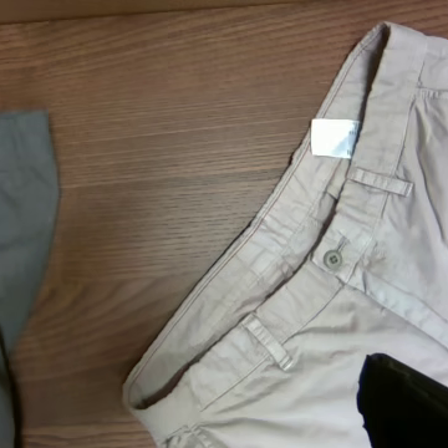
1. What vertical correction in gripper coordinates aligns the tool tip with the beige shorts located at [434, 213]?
70 millimeters down
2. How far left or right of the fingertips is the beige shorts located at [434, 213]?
227 millimeters to the right
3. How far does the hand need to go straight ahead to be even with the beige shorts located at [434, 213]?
243 millimeters
